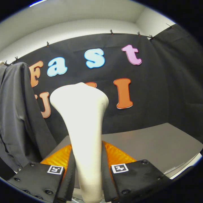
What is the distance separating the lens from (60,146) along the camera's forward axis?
0.311 m

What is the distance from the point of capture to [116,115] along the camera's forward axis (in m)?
0.938

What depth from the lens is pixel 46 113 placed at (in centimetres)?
87.5

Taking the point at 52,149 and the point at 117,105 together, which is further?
the point at 117,105

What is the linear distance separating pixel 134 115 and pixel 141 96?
9.69 inches

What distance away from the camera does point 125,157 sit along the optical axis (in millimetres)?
86

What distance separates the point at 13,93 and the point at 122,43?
1.131 meters

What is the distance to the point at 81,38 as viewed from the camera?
2.770 ft

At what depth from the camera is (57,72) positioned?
843 millimetres

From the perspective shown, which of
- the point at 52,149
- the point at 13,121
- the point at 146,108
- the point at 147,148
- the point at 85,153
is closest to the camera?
the point at 85,153

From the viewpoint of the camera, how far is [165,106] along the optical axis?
903 mm

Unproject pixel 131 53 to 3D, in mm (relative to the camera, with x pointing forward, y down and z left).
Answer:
(865, -617, -359)

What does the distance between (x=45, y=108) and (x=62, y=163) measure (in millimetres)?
982

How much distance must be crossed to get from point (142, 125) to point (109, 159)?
100.8 centimetres

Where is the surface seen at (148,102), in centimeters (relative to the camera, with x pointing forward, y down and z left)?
(91.9, 0.4, -51.8)

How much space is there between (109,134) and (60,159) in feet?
1.177

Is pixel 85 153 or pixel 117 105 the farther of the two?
pixel 117 105

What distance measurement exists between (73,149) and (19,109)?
22.3 centimetres

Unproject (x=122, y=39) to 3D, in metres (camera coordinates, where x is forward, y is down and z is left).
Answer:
(0.856, -0.855, -0.289)

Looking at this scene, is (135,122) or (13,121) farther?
(135,122)

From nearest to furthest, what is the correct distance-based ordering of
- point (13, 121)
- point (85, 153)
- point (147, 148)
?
1. point (85, 153)
2. point (13, 121)
3. point (147, 148)

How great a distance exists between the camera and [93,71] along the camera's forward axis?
0.873 meters

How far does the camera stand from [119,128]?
37.60 inches
